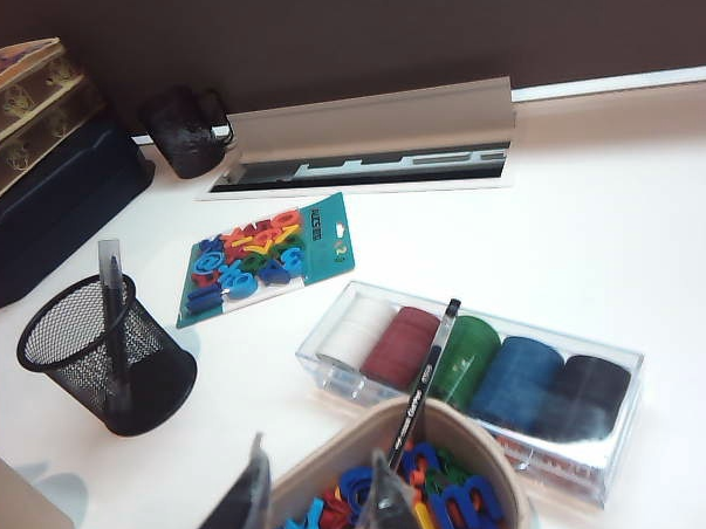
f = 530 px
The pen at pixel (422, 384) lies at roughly 0.300 m from the camera.
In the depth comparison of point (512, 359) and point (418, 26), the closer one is point (512, 359).
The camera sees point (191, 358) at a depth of 0.457 m.
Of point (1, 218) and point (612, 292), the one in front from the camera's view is point (612, 292).
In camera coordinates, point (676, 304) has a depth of 0.347 m.
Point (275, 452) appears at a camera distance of 0.369 m.
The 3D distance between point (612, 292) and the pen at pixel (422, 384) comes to 0.167 m.
